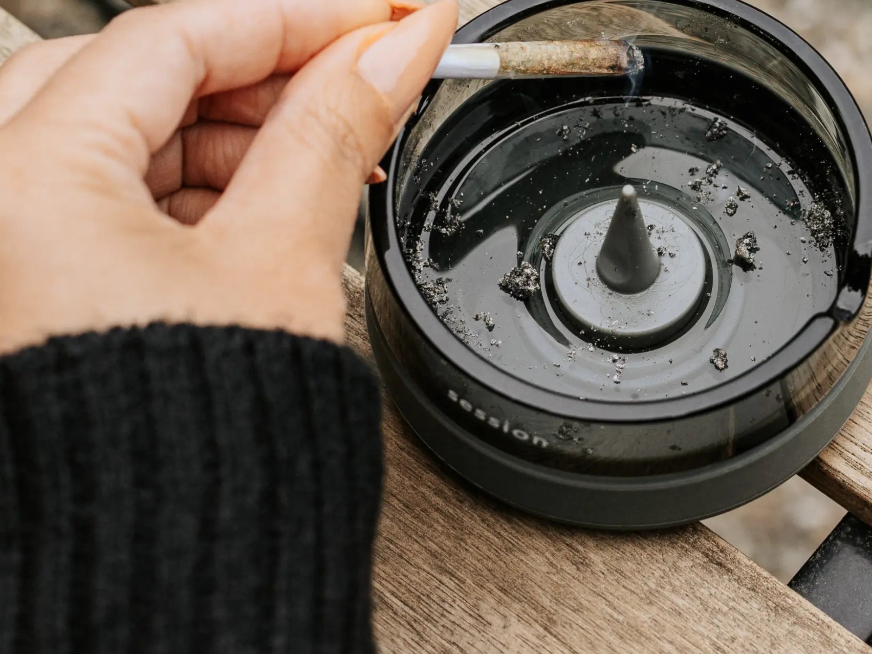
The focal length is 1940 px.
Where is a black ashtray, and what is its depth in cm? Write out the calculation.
Pixel: (713, 236)
Edge pixels: (490, 493), (778, 25)
Apparent span = √((778 − 490)² + (493 − 25)²) = 550 px
True span ≈ 12.5 cm
Distance = focal length × true span / apparent span = 1940 × 12.5 / 550 = 44.1 cm
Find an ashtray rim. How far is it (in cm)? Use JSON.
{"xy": [725, 388], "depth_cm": 39.8}
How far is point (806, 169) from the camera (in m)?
0.46
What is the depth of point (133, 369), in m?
0.37
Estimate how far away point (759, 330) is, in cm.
44.3
